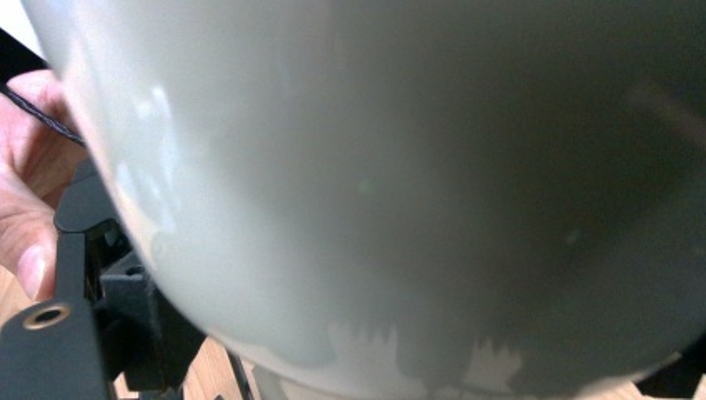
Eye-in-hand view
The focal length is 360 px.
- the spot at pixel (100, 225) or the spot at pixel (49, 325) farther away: The spot at pixel (100, 225)
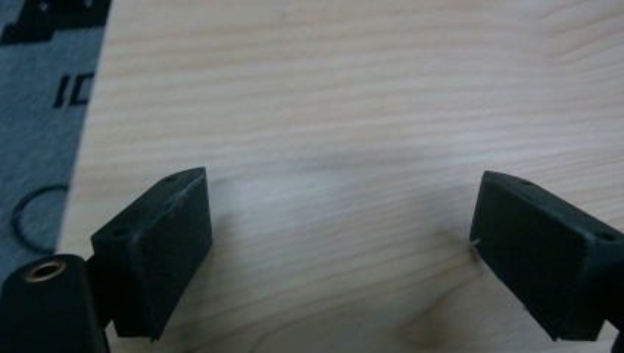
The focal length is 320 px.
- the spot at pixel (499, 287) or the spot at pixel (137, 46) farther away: The spot at pixel (137, 46)
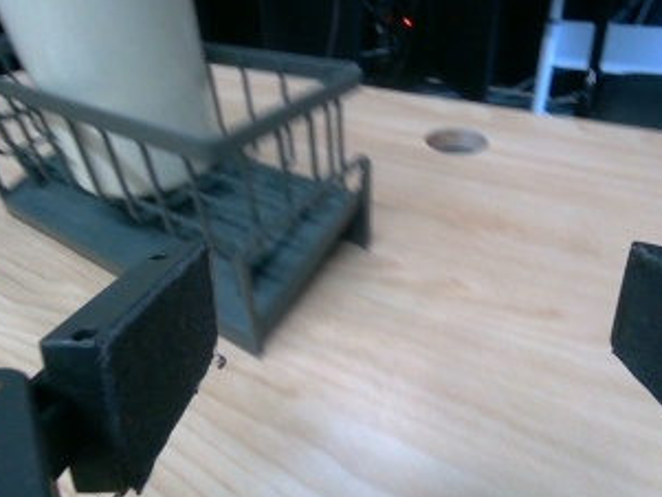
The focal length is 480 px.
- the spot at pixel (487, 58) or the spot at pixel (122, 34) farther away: The spot at pixel (487, 58)
